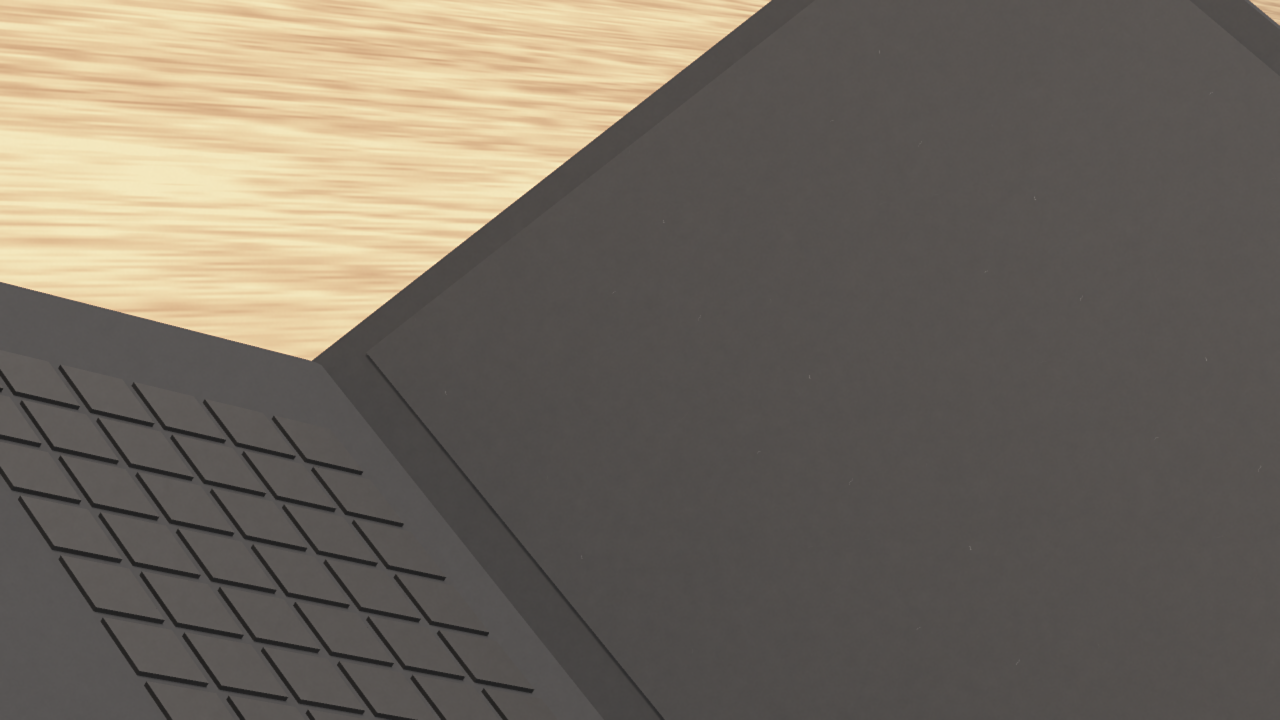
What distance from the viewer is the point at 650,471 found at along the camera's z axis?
2.747 feet

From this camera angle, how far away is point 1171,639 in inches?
30.11

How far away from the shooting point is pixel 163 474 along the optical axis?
79.1 centimetres

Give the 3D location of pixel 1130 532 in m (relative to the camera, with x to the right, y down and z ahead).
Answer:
(0.097, 0.034, 0.782)

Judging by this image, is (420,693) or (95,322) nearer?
(420,693)

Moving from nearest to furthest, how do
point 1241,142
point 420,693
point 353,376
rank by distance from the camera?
point 420,693 → point 1241,142 → point 353,376

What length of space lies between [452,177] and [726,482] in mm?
299

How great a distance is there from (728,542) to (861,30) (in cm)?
13.4

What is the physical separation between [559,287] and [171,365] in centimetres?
9.0

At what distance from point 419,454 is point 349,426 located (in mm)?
17

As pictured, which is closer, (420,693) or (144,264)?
(420,693)

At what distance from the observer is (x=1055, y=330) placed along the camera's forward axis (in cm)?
81.8

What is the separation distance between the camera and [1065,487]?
79.4cm

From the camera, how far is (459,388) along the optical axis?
2.858ft

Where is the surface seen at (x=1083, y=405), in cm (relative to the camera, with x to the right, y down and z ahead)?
(9.0, 0.9, 80.4)

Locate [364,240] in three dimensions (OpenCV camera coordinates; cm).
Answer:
(-7.1, -3.1, 102.1)

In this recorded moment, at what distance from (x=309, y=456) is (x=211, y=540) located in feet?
0.22

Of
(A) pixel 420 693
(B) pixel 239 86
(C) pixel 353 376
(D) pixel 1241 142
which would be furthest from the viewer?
(B) pixel 239 86

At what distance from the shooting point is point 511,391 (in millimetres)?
865

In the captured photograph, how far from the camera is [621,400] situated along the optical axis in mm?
851

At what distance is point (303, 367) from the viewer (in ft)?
2.90

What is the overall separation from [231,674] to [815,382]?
6.43 inches
